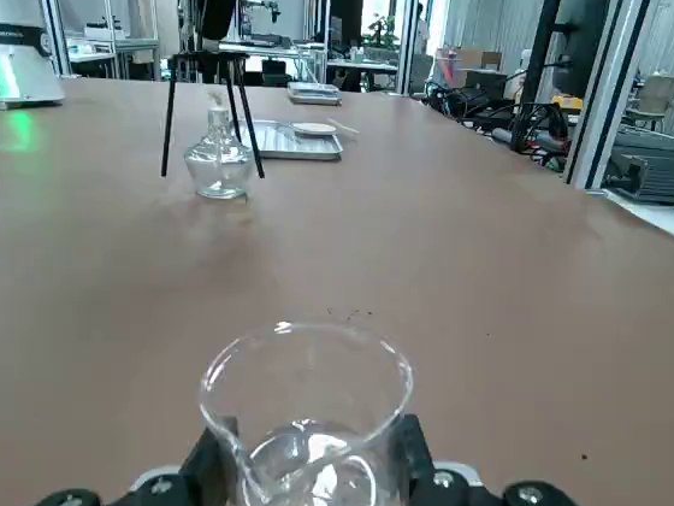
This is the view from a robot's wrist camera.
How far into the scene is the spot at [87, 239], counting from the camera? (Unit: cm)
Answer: About 40.9 centimeters from the camera.
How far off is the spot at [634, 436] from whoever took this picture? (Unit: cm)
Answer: About 23.4 centimeters.
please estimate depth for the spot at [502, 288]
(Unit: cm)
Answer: 37.8 centimeters.
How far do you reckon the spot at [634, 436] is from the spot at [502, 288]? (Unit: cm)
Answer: Estimated: 15.9 centimeters.
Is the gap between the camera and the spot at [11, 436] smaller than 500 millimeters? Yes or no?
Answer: Yes
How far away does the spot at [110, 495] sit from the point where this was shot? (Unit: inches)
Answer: Depth: 7.3 inches.
